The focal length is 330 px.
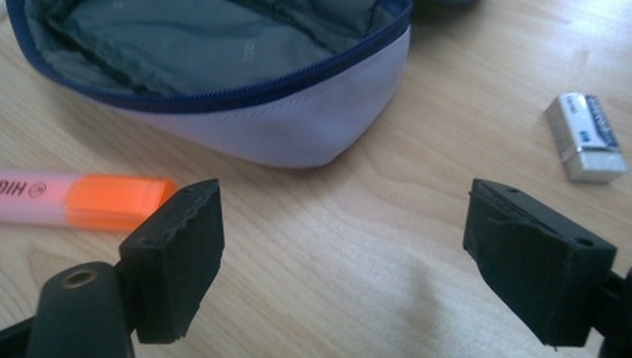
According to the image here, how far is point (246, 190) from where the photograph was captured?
0.151 meters

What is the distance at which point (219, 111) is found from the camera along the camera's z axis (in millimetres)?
113

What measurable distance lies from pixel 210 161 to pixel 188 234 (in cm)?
9.2

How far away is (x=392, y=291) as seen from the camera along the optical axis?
0.125m

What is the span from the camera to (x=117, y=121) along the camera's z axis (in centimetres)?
17.6

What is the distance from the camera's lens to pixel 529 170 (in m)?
0.148

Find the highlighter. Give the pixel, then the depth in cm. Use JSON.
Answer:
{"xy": [81, 199], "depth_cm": 13.6}

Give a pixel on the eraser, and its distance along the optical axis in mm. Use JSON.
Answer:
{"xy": [589, 137], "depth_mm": 142}

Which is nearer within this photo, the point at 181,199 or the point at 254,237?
the point at 181,199

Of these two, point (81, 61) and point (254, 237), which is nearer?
point (254, 237)

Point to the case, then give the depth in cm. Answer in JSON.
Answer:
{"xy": [261, 126], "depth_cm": 11.8}

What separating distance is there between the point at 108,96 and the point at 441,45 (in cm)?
17.7

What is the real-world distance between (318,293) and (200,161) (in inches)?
3.36

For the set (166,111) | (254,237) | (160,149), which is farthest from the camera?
(160,149)

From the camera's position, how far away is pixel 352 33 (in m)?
0.186

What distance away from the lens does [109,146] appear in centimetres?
16.8

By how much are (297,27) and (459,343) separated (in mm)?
181

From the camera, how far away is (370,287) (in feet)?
0.416

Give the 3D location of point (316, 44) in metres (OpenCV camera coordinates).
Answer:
(0.001, -0.078, 0.187)

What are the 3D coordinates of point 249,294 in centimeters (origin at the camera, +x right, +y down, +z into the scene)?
(-2.6, 4.6, 12.8)
